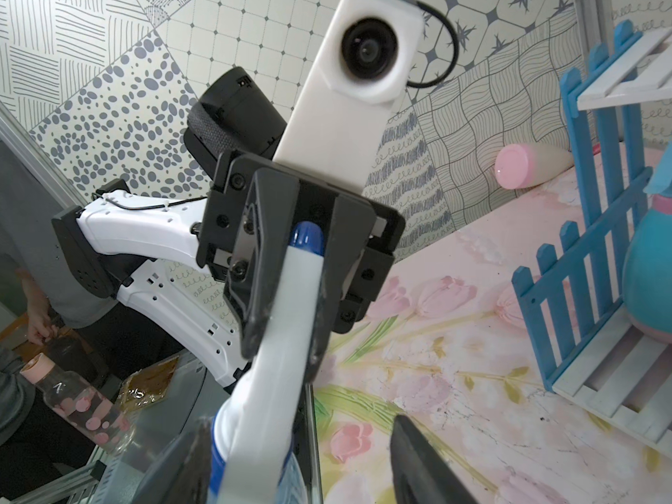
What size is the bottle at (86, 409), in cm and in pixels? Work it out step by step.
Physical span ≈ 26.9 cm
Edges: (27, 362), (128, 442)
Span in the image = √((128 − 27)² + (442 − 362)²) = 129 px
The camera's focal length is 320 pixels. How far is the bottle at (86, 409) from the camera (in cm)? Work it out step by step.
Distance from the camera = focal length × physical span ÷ span in the image = 320 × 26.9 ÷ 129 = 66.7 cm
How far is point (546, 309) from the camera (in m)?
0.454
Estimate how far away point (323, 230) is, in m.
0.144
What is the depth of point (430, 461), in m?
0.074
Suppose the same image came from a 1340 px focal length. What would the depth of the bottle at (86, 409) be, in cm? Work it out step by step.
Distance from the camera = focal length × physical span ÷ span in the image = 1340 × 26.9 ÷ 129 = 279.4 cm
